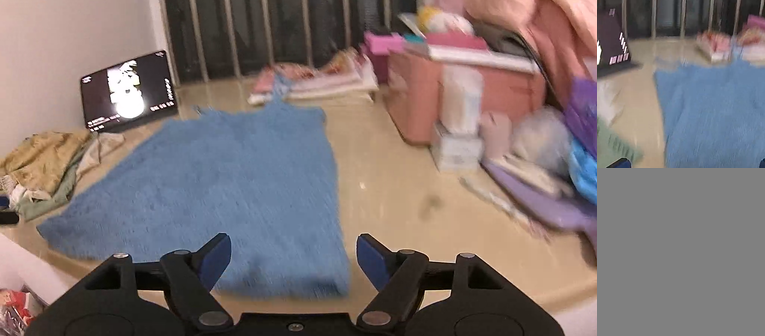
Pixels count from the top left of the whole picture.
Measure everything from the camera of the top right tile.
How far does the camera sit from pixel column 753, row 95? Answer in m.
0.428

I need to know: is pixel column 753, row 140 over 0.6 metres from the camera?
Nope

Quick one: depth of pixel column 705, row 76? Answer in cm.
51.2

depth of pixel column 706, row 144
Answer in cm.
28.7

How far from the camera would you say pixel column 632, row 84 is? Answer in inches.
18.6

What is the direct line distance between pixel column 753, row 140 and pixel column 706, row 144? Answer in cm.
7.4

